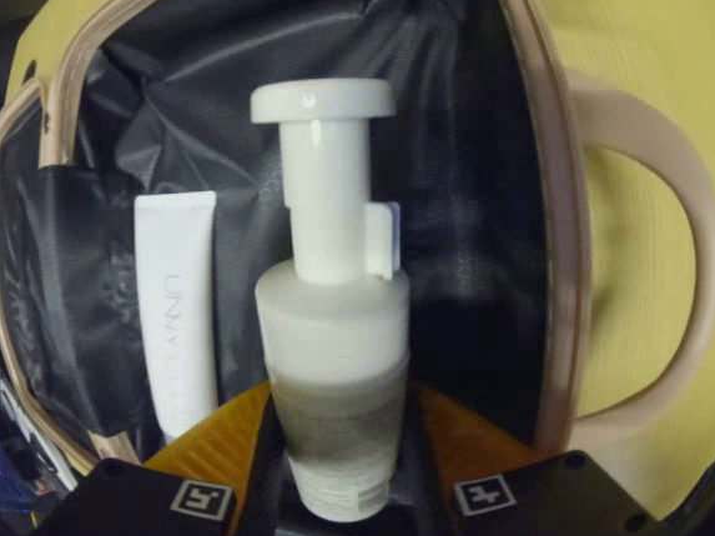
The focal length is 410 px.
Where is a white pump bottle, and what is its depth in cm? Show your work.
Location: (330, 295)
Opposite edges: (257, 302), (407, 298)
Size in the image = sqrt((407 - 257)^2 + (302 - 298)^2) = 150 px
Real size: about 3.5 cm
Depth = focal length * real size / size in the image = 410 * 3.5 / 150 = 9.6 cm
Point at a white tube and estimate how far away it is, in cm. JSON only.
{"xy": [174, 216], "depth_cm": 21.1}
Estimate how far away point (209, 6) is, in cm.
17.6
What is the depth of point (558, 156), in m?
0.091
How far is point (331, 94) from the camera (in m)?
0.080
